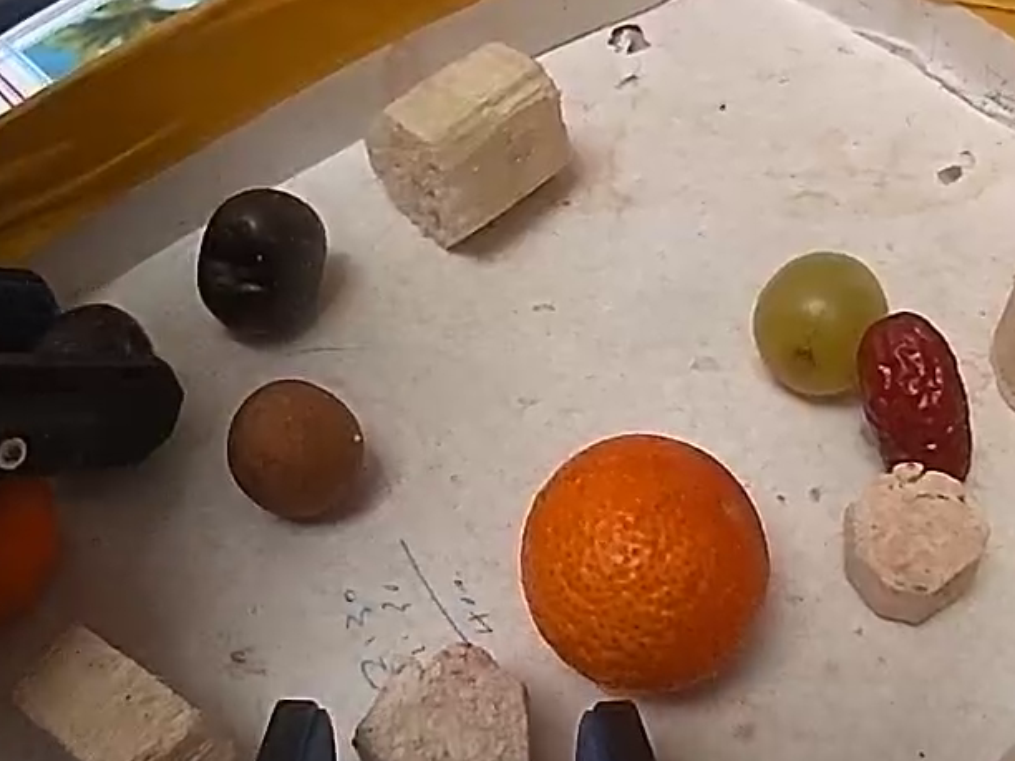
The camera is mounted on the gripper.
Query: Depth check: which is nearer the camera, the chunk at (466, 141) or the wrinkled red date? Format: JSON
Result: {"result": "wrinkled red date"}
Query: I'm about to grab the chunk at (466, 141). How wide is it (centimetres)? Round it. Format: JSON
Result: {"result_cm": 4}
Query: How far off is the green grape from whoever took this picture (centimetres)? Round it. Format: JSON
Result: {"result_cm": 16}
